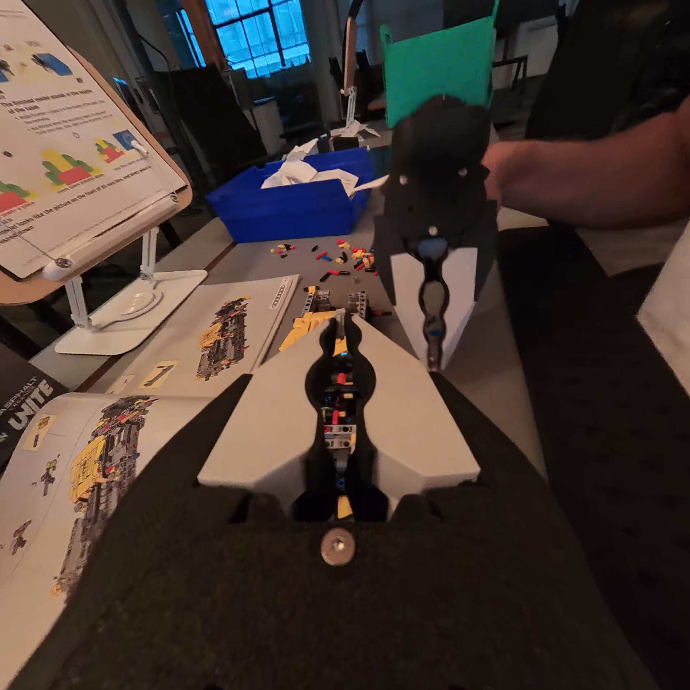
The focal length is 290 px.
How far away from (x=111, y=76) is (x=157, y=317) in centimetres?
514.4

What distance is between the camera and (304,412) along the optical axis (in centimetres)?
8.1

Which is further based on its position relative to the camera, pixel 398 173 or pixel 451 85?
pixel 451 85

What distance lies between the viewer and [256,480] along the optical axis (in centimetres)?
6.4

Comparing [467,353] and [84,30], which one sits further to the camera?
[84,30]

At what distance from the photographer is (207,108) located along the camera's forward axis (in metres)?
1.227

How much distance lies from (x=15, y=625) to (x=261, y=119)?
5.637m

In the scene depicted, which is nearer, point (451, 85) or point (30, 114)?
point (30, 114)

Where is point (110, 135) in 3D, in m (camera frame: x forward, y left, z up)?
(0.405, 0.328, 0.293)

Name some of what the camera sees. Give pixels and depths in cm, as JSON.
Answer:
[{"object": "stand", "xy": [120, 233], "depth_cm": 36.8}]

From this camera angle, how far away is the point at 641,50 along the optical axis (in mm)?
740

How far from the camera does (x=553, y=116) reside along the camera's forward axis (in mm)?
1015

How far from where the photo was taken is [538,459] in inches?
8.32

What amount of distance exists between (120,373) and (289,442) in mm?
417

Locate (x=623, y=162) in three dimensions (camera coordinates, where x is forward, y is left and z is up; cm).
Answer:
(28.9, -27.8, 18.2)

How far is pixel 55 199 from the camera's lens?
0.338 metres

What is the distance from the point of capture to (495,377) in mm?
268

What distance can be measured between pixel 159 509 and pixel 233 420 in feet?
0.080
